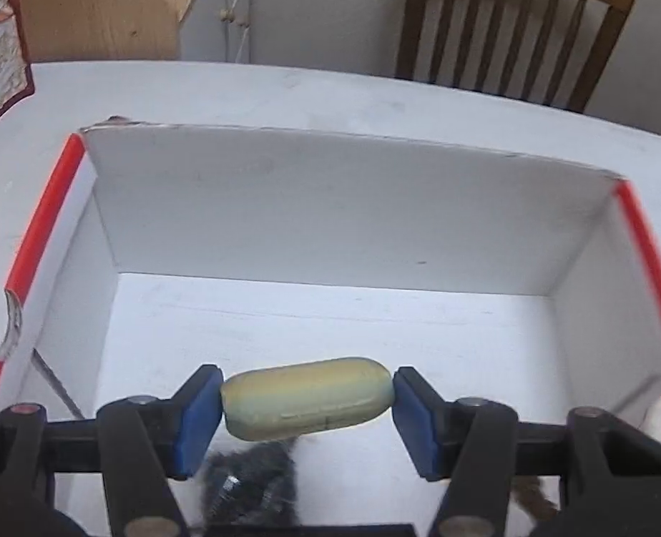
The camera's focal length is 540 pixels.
The depth of point (84, 123) is 39 centimetres.
Point (418, 280) has a depth from the camera of 31 centimetres.
The depth of point (279, 329) is 30 centimetres.
The scene depth at point (33, 185) is 34 centimetres.
